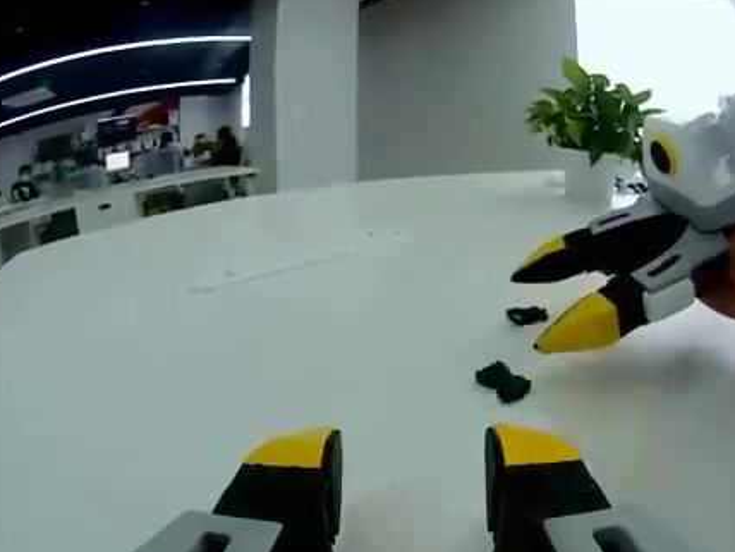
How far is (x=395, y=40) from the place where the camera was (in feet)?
9.90

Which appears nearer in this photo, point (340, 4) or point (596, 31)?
point (596, 31)

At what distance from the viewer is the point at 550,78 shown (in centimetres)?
198.8

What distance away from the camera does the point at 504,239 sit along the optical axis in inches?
18.28

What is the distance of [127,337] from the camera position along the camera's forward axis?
254 mm

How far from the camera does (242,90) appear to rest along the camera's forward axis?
5.09 meters

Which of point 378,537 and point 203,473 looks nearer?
point 378,537

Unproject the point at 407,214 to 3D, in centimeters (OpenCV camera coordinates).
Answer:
(6.9, -10.7, 62.2)

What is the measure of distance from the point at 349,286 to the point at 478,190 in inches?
26.14

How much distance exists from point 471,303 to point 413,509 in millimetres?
197

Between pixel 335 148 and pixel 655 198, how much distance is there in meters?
2.74

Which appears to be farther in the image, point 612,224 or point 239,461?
point 612,224

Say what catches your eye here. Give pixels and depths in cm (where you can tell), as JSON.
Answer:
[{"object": "potted plant", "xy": [588, 124], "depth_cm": 67.4}, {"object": "bright window", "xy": [698, 55]}, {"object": "white tabletop", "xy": [97, 346], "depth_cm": 23.8}]

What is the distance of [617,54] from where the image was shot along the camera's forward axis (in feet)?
5.21

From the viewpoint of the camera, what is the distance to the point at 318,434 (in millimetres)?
105

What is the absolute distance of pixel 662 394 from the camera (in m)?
0.16

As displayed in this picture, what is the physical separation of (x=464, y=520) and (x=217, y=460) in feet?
0.38

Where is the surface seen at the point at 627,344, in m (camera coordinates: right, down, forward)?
(0.186, 0.052, 0.211)
